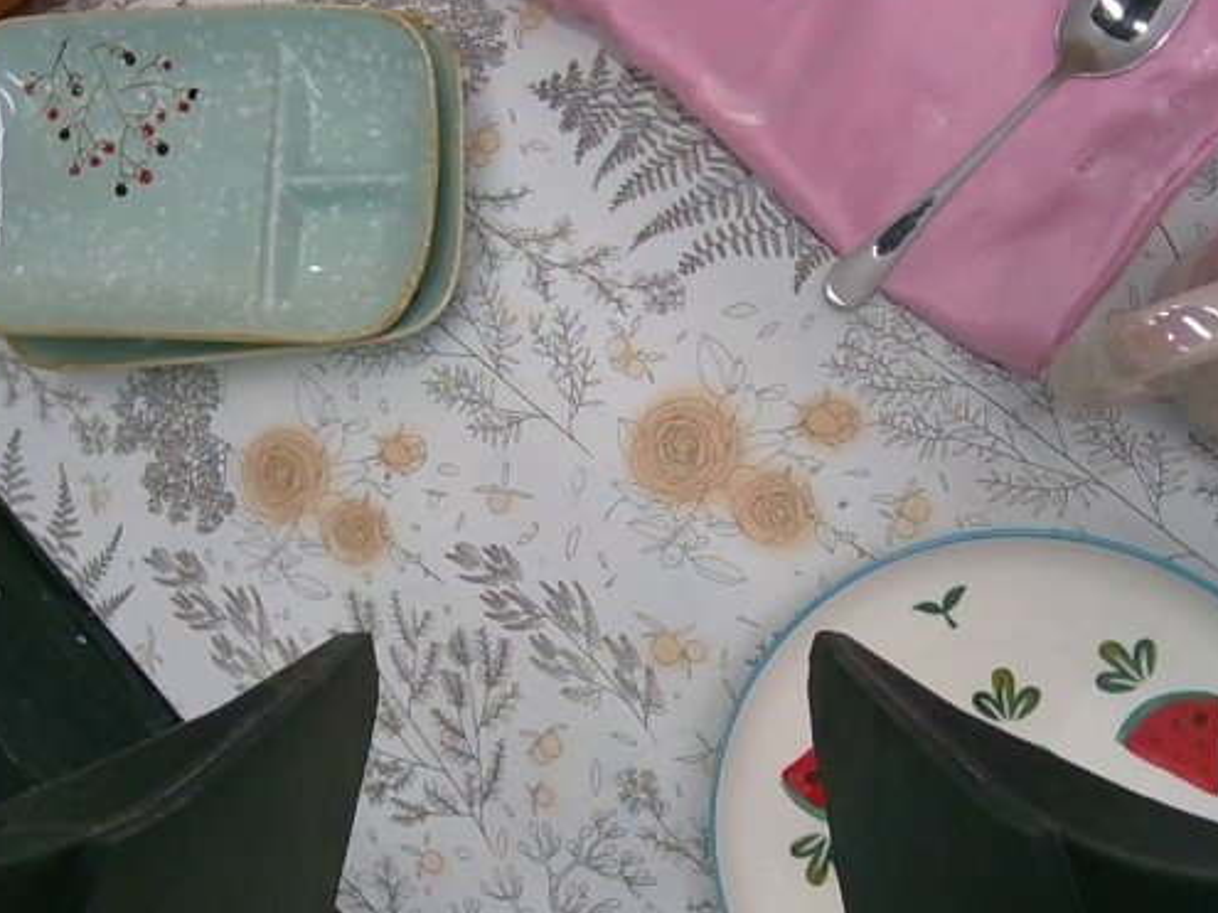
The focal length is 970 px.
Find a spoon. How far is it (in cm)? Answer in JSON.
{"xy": [1130, 3], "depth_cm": 32.8}
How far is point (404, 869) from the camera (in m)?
0.393
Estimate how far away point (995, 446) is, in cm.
35.0
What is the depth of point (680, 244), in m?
0.379
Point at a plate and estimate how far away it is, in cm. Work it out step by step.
Location: (185, 175)
Endpoints: (185, 11), (185, 338)
Apparent span = 338 - 11 = 327 px
Real span ~ 13.4 cm
Distance from the camera = focal length * real span / apparent span = 970 * 13.4 / 327 = 39.7 cm
